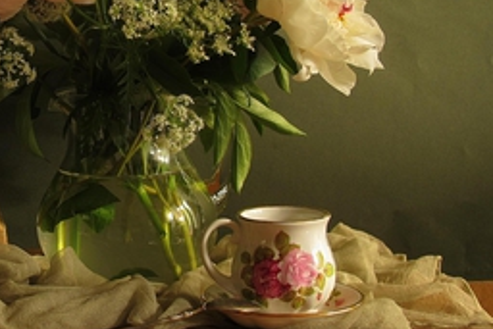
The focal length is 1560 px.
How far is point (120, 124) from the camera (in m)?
1.27
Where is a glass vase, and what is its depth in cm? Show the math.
Location: (126, 208)
Edges: (51, 183), (203, 233)
Span in pixels = sqrt((203 - 51)**2 + (233 - 183)**2) = 160 px
Real span ~ 13.0 cm
Distance from the camera = focal length * real span / span in pixels = 1560 * 13.0 / 160 = 126.8 cm
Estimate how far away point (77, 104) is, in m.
1.28
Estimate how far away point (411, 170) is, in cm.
156.4
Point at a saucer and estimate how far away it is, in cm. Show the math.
Location: (284, 320)
Edges: (212, 308), (359, 304)
Span in pixels = sqrt((359 - 212)**2 + (308 - 304)**2) = 147 px
Real span ~ 11.0 cm
Distance from the camera = focal length * real span / span in pixels = 1560 * 11.0 / 147 = 116.7 cm
